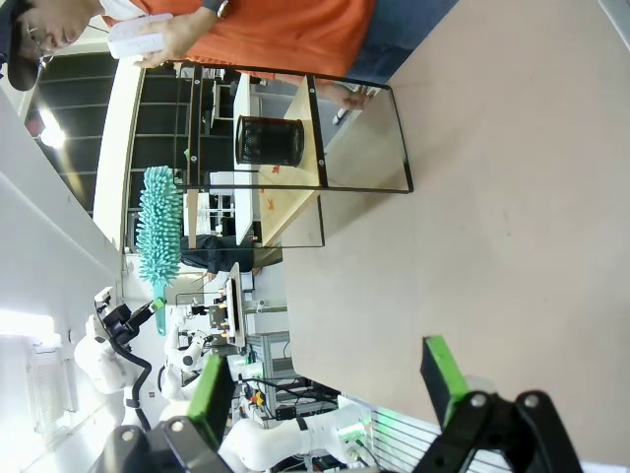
How far is the surface at column 522, row 170 to the surface at column 67, row 202, in centimeters? Roughly is fine. Write numbers in words. Three hundred eighty-four centimetres
Is the surface at column 232, row 299 further back in the scene than the surface at column 522, row 170? Yes
Distance from camera to the surface at column 71, row 435 minus distance to the surface at column 590, row 380: what is it, in centimeters? Roughly is fine. Write numbers in words. Two hundred six centimetres
